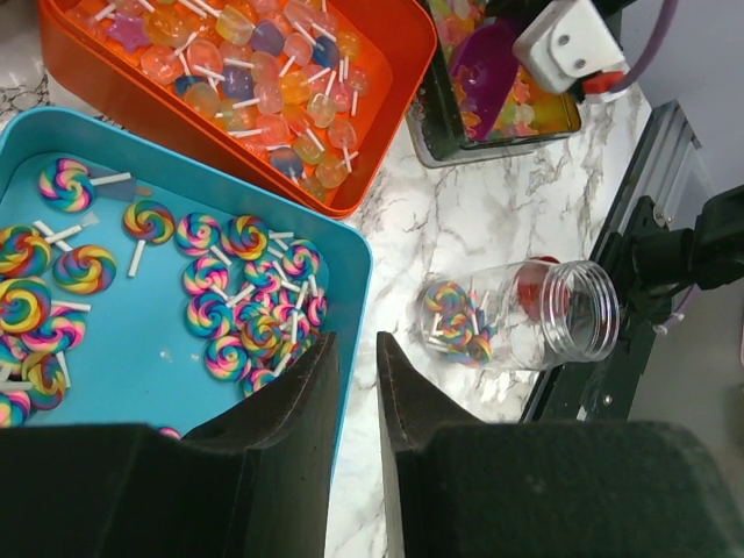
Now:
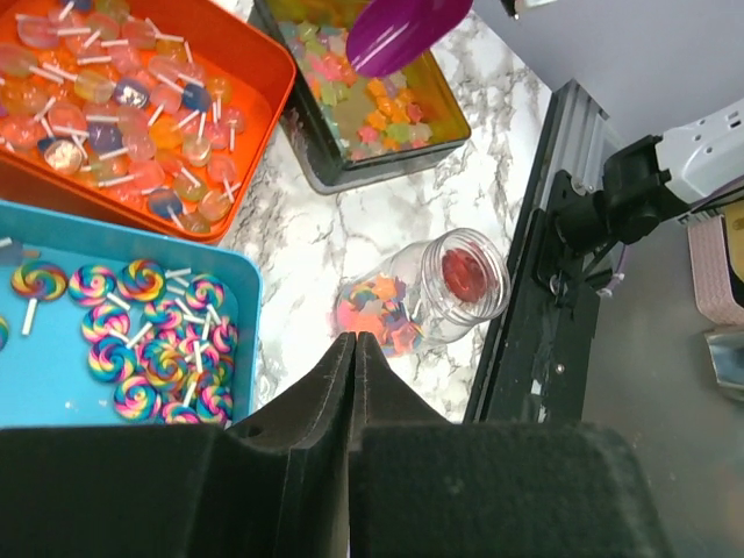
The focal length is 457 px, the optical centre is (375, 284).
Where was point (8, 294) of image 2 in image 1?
[119, 230]
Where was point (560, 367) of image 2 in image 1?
[608, 399]
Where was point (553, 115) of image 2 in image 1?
[646, 135]
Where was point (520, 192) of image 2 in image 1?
[603, 212]
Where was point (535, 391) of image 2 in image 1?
[580, 417]
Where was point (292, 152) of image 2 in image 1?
[403, 130]
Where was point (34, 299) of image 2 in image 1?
[143, 240]
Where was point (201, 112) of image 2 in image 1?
[331, 69]
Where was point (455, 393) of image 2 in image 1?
[509, 408]
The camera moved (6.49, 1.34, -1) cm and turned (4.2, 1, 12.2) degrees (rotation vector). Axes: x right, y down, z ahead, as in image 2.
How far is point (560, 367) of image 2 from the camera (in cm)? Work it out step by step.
Match in image 1: (608, 399)
Lens distortion: small
Without the rotation = (608, 399) rotated by (-4.2, -1, -12.2) degrees = (625, 382)
Shift in x = 625 - 560 = 65 px
Pixels from centre = 625 - 375 = 250 px
Depth = (focal length * move right - pixels from centre * move ahead) / shift = (457 * 6.49 - 250 * (-1)) / 65 = (2965.93 - (-250)) / 65 = 3215.93 / 65 = 49.5 cm
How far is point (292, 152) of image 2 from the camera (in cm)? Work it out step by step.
Match in image 1: (403, 130)
Lens distortion: small
Without the rotation = (403, 130) rotated by (-4.2, -1, -12.2) degrees = (366, 165)
Shift in x = 366 - 292 = 74 px
Pixels from centre = 366 - 375 = -9 px
Depth = (focal length * move right - pixels from centre * move ahead) / shift = (457 * 6.49 - (-9) * (-1)) / 74 = (2965.93 - 9) / 74 = 2956.93 / 74 = 40.0 cm
